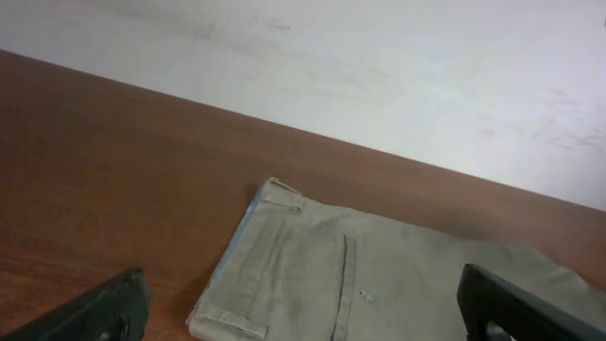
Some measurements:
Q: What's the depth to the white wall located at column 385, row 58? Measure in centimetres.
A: Roughly 57.0 centimetres.
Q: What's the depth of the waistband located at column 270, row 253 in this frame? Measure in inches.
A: I'd say 13.3 inches.
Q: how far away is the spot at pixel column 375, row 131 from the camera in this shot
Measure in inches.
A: Around 25.1 inches.
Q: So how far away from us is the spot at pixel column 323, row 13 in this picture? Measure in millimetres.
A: Roughly 535 millimetres.
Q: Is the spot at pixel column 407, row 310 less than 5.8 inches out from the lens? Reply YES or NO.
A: NO
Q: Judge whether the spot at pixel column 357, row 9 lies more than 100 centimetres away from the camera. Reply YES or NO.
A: NO
